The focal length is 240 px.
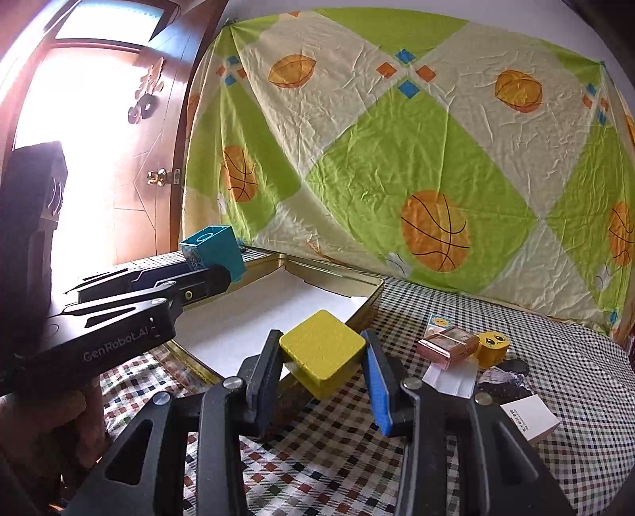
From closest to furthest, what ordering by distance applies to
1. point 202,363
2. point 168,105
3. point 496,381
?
1. point 202,363
2. point 496,381
3. point 168,105

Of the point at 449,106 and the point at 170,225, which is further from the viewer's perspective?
the point at 170,225

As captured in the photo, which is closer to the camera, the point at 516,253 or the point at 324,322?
the point at 324,322

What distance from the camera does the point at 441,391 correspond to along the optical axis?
181 mm

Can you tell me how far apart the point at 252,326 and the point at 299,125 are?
47.4 cm

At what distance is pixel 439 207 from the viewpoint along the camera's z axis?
43.4 centimetres

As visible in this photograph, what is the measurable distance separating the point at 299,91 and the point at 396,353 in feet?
1.969

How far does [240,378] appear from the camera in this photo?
0.079 metres

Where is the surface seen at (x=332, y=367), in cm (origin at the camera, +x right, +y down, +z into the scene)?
(0.5, 3.8, 9.4)

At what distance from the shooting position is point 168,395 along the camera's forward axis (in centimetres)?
6.4

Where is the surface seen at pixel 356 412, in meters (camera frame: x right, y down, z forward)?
(0.030, 0.115, 0.177)

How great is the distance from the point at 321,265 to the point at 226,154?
452 mm

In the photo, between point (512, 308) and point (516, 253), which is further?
point (512, 308)

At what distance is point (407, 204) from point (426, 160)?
0.102 metres

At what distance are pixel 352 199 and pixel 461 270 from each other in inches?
10.94

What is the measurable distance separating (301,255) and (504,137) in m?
0.559

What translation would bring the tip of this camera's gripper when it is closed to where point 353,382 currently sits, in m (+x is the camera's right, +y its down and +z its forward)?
(0.030, 0.067, 0.085)

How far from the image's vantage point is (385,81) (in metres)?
0.402

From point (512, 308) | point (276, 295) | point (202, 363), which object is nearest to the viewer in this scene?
point (202, 363)

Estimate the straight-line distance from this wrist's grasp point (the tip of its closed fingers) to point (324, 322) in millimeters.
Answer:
23

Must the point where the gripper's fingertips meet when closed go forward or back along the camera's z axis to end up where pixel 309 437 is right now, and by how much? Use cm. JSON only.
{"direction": "forward", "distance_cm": 1.9}

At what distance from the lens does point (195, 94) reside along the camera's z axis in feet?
1.889

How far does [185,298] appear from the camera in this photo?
4.88 inches

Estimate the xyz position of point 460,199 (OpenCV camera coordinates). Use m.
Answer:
(0.278, -0.147, 0.412)

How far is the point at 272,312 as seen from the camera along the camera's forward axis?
31.9cm

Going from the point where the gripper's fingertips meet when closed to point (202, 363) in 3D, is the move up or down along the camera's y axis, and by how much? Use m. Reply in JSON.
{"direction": "down", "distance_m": 0.024}

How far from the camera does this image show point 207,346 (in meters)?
0.225
